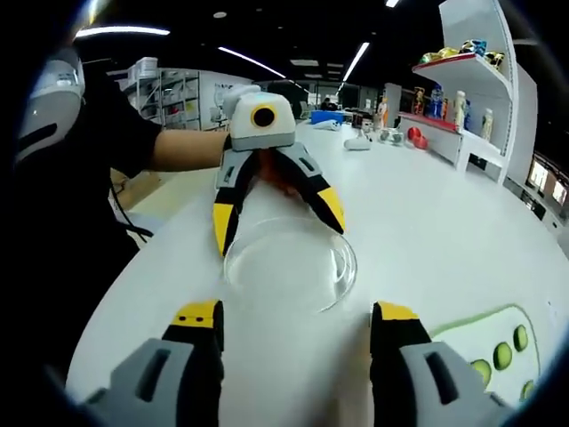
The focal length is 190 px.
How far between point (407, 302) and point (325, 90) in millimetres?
6929

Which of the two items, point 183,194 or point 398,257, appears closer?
point 398,257

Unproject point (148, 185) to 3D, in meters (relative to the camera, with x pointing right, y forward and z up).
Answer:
(-2.237, 2.188, 0.438)

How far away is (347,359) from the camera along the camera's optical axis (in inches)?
3.54

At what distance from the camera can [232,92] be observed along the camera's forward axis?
7.25 inches

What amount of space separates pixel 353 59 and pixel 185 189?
18.472ft

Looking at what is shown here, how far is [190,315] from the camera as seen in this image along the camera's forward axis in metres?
0.075

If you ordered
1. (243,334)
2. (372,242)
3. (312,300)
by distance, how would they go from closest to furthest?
(243,334)
(312,300)
(372,242)

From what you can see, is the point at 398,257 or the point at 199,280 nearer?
the point at 199,280

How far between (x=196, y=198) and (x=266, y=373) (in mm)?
250

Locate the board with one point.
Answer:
[462, 334]

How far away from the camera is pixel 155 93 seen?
2.735 m

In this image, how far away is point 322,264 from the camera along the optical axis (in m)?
0.162

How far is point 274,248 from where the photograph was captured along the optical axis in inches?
7.02

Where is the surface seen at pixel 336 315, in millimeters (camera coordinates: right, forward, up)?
(30, 120, -73)

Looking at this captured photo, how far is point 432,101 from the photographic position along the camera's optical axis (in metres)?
0.658

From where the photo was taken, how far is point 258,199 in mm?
257

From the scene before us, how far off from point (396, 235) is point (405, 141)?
0.769 m
